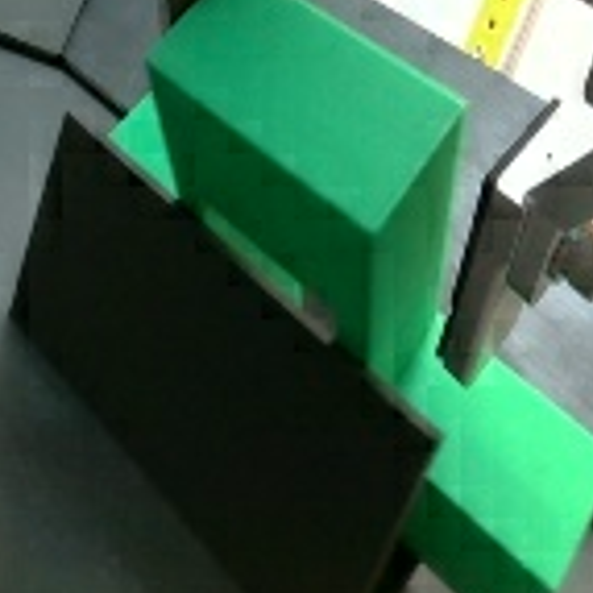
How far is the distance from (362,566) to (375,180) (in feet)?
0.200

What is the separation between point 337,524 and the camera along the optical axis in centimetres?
13.9

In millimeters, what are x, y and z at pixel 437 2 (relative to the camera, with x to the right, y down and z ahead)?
(169, -265, 789)

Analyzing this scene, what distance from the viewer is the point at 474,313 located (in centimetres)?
15.5

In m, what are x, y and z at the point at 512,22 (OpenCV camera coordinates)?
(0.174, -0.166, 0.532)

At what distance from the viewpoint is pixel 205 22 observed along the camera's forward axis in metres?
0.158

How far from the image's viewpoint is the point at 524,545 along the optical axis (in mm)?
144

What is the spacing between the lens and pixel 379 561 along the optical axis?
135 mm

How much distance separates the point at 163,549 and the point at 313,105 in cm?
8.1

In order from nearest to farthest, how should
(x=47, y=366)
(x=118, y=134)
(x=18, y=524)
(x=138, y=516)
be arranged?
(x=18, y=524) < (x=138, y=516) < (x=47, y=366) < (x=118, y=134)

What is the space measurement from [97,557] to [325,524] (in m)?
0.048

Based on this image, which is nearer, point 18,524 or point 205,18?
point 18,524

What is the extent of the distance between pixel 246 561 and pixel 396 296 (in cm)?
5.8

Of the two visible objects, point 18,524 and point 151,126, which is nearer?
point 18,524

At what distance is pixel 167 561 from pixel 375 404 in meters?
0.054

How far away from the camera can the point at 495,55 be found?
20.82 inches

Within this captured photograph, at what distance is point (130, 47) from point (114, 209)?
1.219 ft

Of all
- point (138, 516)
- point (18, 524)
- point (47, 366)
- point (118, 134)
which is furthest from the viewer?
point (118, 134)

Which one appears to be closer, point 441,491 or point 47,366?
point 441,491

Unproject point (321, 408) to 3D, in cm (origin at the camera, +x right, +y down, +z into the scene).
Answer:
(0.5, 1.8, 14.0)

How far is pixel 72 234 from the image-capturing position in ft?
0.577

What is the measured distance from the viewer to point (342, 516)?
0.138 m

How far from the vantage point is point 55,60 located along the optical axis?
0.505 meters
